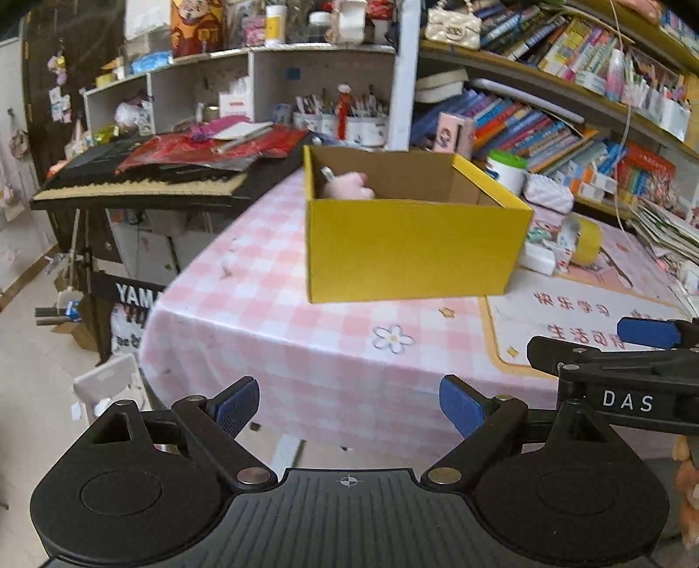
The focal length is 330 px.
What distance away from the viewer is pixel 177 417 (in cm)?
8.0

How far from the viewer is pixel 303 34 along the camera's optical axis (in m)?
0.652

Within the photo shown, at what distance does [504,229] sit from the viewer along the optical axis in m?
0.309

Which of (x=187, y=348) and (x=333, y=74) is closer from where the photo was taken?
(x=187, y=348)

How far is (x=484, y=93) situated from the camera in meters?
0.649

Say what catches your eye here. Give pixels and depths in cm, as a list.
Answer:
- pink plush pig (350, 186): 41.9 cm
- keyboard (144, 184): 59.2 cm
- yellow cardboard box (411, 249): 31.1 cm
- pink checked tablecloth (271, 315): 32.3 cm

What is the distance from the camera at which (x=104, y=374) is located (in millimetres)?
899

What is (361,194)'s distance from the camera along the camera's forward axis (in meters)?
0.420

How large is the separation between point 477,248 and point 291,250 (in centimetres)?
23.3

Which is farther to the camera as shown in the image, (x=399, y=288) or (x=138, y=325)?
(x=138, y=325)

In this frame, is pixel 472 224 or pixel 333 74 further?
pixel 333 74

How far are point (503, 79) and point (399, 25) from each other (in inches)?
12.06

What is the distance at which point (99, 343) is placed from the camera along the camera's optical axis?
41.49 inches

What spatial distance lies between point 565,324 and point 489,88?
60.2 cm

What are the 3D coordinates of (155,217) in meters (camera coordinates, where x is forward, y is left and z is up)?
(1.036, 0.734, 0.316)

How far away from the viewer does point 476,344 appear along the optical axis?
310mm

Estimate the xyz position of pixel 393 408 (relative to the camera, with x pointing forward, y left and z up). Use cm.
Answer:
(31.9, -4.4, -11.0)

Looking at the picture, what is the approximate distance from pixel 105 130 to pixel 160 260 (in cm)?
59.8
